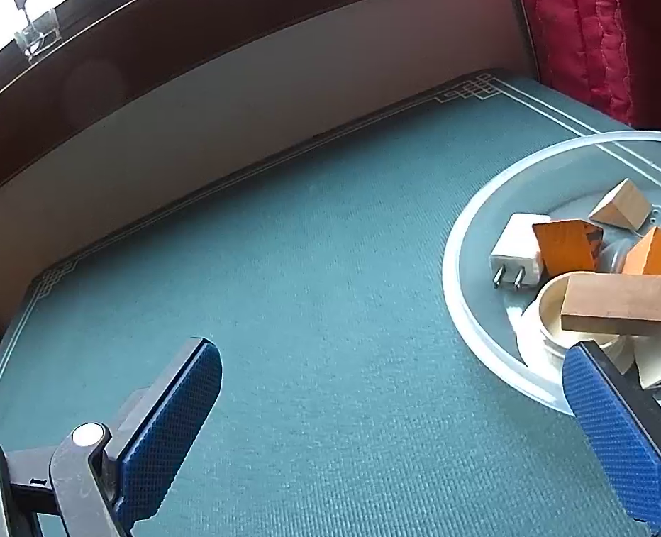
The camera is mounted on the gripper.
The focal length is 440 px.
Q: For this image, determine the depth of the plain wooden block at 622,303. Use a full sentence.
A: Measured from the camera, the plain wooden block at 622,303 is 16.2 centimeters away.
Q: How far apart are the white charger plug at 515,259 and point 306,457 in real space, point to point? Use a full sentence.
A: The distance of the white charger plug at 515,259 from point 306,457 is about 16.0 centimeters.
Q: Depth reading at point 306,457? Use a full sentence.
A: Point 306,457 has a depth from the camera of 22.0 centimeters.
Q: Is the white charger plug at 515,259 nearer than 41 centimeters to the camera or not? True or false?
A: true
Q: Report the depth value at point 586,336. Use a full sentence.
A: Point 586,336 is at a depth of 17.4 centimeters.
